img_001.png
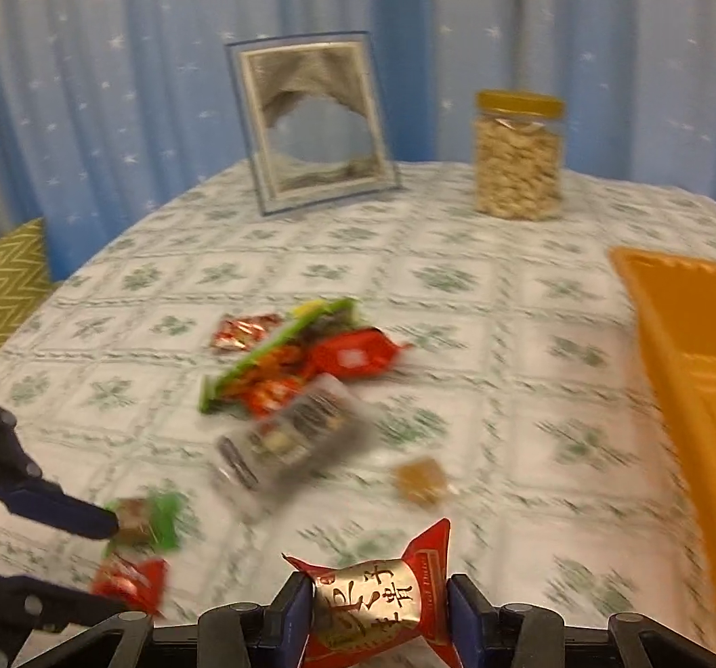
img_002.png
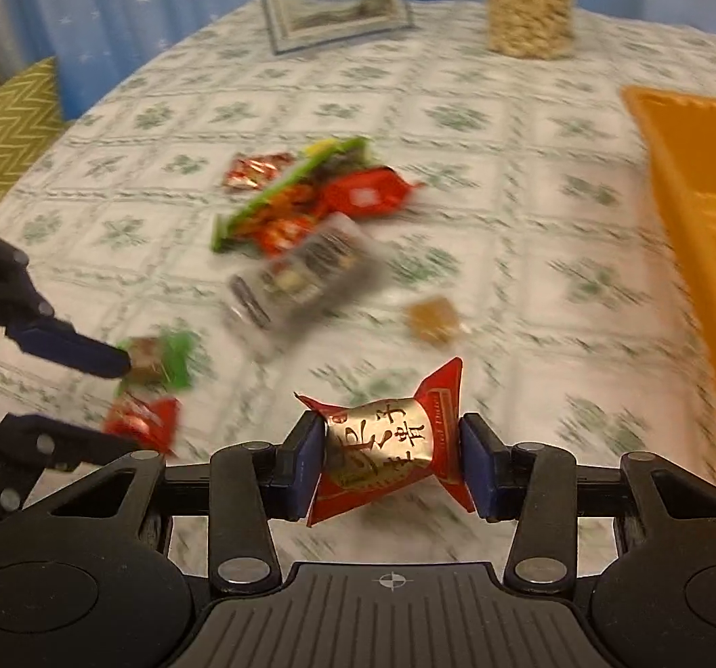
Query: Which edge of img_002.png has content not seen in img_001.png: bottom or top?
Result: Bottom.
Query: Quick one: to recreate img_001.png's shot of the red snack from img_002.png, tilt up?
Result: Yes.
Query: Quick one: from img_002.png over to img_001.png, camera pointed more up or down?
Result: Up.
